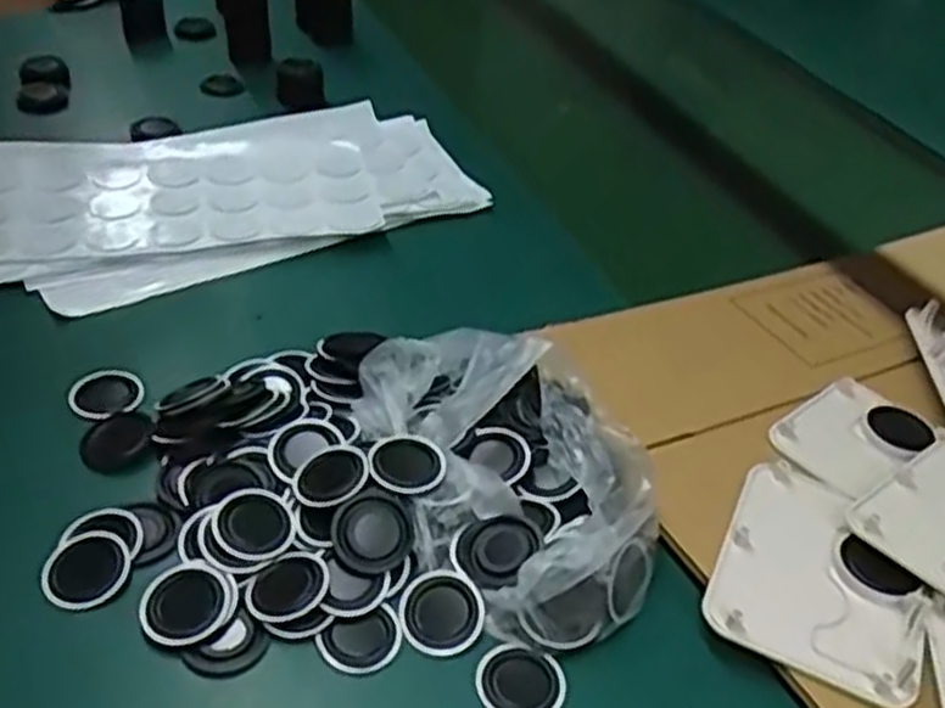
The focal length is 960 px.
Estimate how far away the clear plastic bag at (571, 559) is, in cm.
48.1
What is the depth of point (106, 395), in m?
0.538
